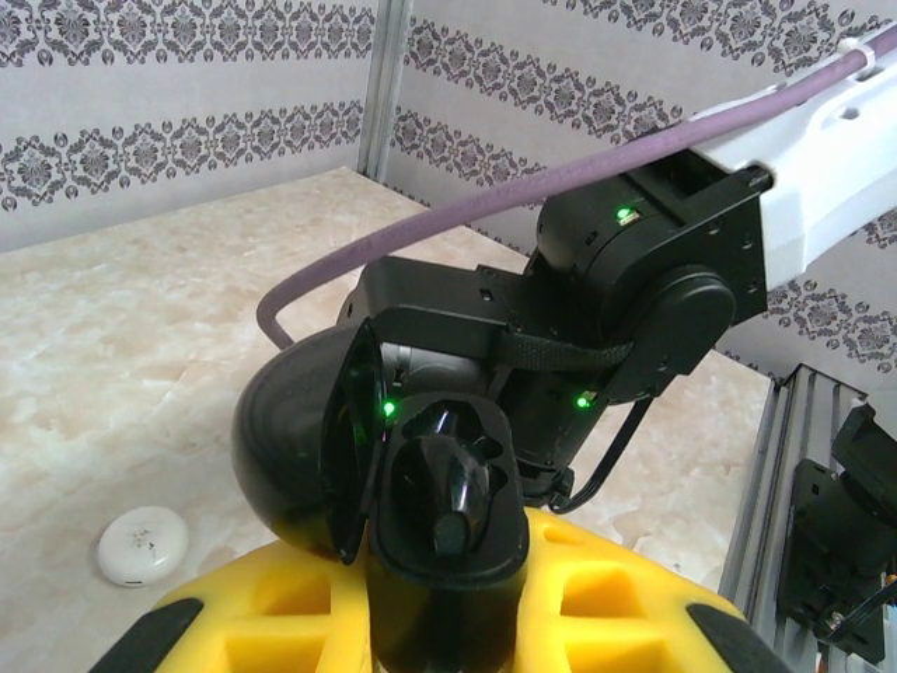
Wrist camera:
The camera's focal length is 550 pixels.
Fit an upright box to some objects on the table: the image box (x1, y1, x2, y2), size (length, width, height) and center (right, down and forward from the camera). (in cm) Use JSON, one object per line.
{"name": "white round object", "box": [98, 506, 188, 587], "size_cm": [4.8, 4.3, 2.1], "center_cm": [-18.5, 13.1, 32.9]}

